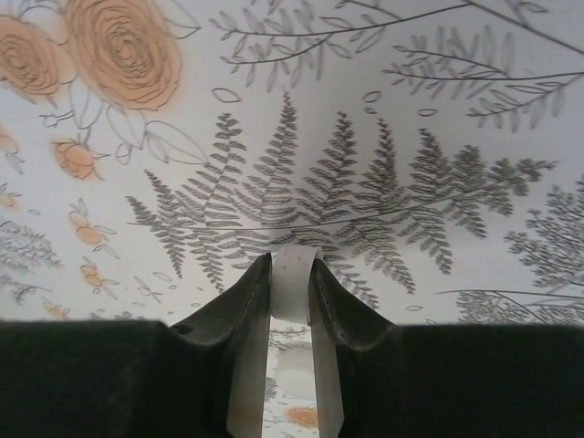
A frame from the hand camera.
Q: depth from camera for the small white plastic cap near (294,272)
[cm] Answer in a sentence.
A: The picture puts the small white plastic cap near (294,272) at a depth of 13.2 cm.
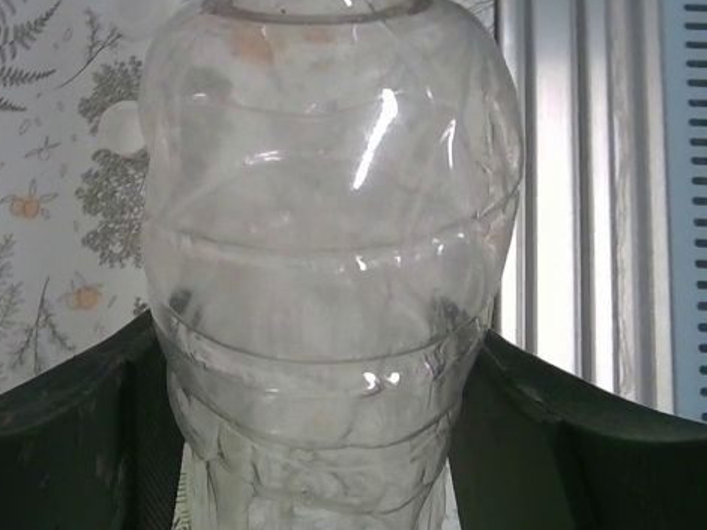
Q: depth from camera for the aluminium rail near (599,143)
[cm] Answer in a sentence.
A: The picture puts the aluminium rail near (599,143) at a depth of 32.7 cm.
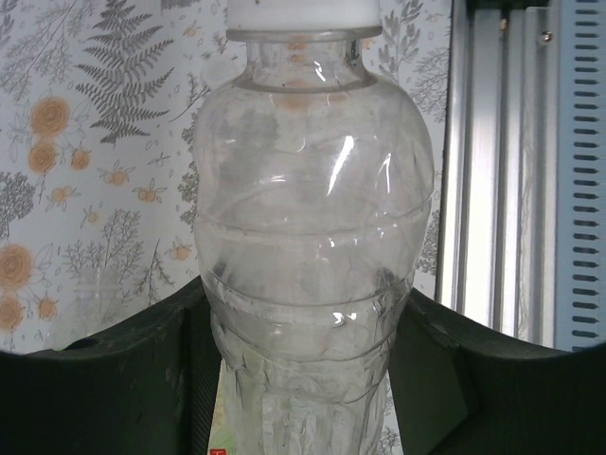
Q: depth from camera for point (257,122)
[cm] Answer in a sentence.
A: The picture puts point (257,122) at a depth of 7.6 cm.
